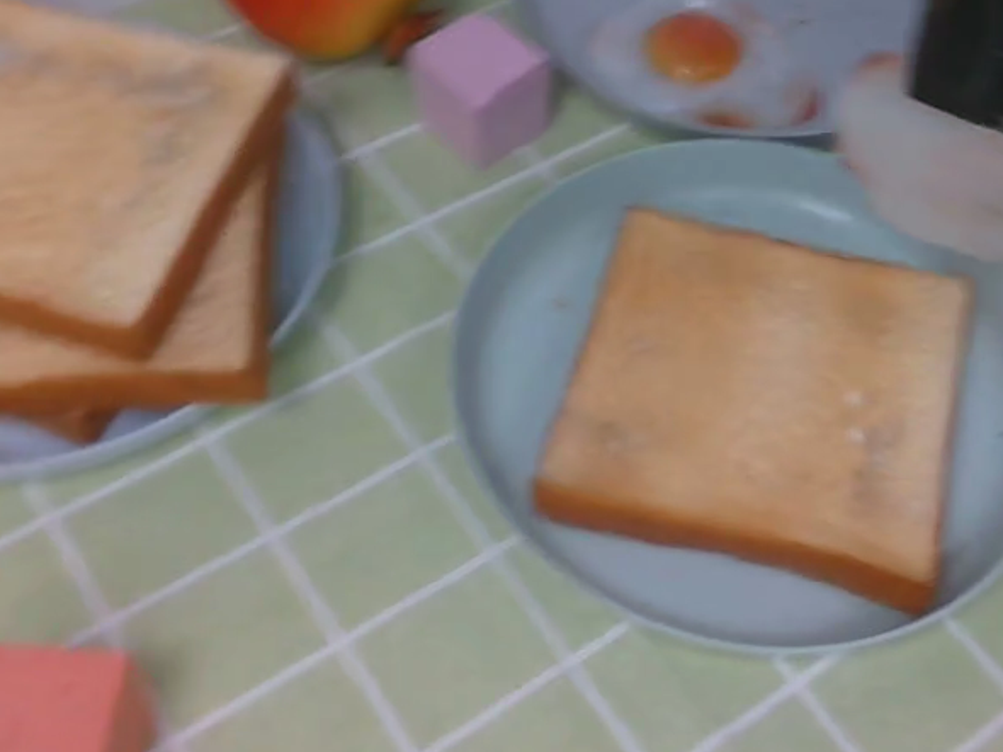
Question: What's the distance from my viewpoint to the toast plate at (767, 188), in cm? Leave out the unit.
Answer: 52.2

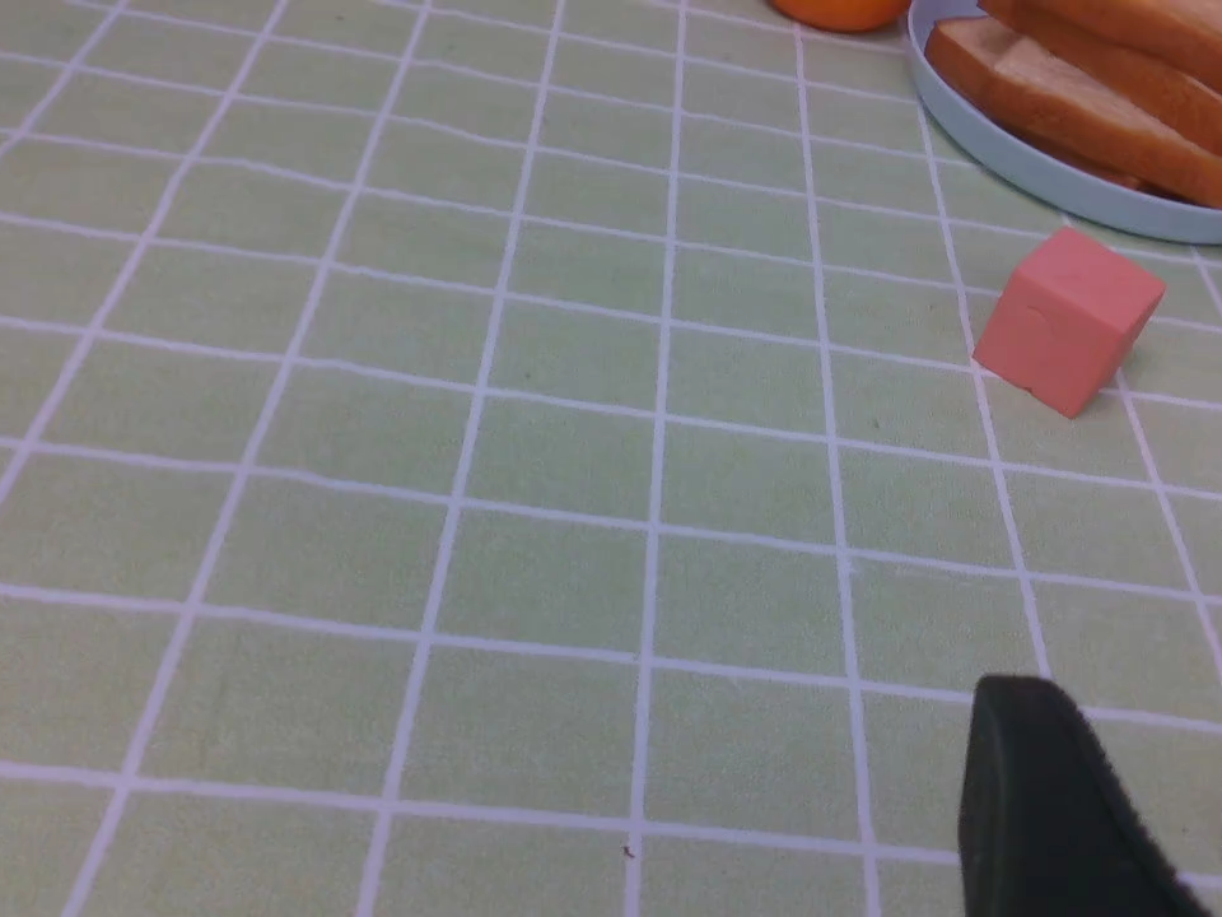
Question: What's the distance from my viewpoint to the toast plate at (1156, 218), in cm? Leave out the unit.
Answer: 39.6

